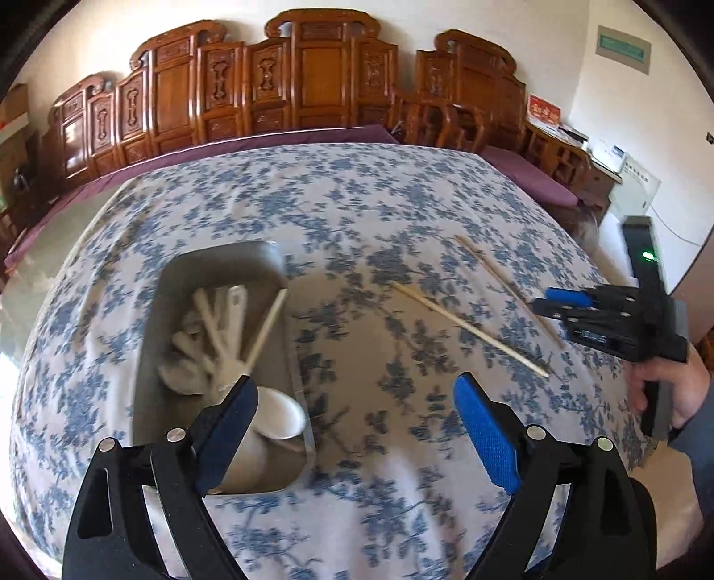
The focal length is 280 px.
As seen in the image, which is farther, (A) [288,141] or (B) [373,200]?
(A) [288,141]

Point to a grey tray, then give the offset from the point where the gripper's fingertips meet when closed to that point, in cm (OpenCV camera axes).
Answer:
[169,285], offset (-17.7, -5.2, 8.6)

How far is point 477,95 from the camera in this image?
3.415 ft

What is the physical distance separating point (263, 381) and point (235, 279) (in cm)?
11.5

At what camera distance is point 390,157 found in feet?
1.812

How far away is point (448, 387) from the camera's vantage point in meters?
0.220

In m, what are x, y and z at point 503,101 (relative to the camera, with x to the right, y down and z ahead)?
(0.822, -1.135, 1.061)

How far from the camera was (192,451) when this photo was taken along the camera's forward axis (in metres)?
0.062

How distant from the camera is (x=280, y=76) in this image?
874 millimetres

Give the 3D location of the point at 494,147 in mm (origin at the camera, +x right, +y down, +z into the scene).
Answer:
(735, -838, 1159)

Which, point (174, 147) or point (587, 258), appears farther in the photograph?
point (174, 147)

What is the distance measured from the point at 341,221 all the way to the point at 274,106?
1037 mm

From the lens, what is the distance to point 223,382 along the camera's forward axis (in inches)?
7.57

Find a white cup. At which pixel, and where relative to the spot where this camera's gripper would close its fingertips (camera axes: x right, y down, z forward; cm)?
(277,412), offset (-5.5, 4.2, 4.6)

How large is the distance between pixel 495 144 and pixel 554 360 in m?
1.489

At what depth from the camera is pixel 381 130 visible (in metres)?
1.046

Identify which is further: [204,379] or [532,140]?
[532,140]

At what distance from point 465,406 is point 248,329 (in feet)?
0.670

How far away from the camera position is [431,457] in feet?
0.592
